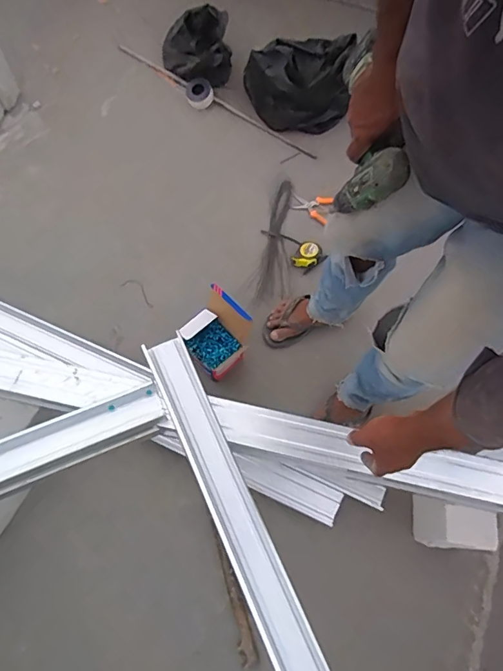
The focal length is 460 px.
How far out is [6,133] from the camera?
145.7 centimetres

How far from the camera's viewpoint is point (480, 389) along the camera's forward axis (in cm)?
43.6

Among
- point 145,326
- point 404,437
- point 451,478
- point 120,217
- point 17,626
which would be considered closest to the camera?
point 404,437

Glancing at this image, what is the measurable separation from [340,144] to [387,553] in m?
1.165

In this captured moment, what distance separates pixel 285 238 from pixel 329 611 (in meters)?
0.965

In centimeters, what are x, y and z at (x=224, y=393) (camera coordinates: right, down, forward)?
(-7.1, 15.0, 119.4)

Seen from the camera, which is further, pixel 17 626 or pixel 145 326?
pixel 145 326

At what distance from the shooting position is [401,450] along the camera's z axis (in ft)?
1.915

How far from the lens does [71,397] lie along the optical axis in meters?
0.874

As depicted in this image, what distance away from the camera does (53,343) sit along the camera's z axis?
1.171 meters

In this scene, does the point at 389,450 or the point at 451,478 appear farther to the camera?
the point at 451,478

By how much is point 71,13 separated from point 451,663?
216.6 cm

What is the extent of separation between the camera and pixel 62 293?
1275 mm

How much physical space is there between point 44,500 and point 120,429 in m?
0.467

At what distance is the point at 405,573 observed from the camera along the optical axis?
3.469 feet

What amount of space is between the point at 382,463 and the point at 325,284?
574 millimetres

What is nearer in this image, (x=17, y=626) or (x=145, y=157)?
(x=17, y=626)

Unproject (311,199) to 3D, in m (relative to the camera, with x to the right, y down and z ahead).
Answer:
(0.182, -0.410, 1.385)

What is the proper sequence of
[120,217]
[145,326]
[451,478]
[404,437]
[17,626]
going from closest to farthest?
[404,437] < [451,478] < [17,626] < [145,326] < [120,217]

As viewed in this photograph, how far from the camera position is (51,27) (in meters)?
1.545

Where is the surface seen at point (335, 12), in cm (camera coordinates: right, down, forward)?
(34.1, -130.9, 186.1)

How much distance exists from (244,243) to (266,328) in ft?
0.948

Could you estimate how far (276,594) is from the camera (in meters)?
0.749
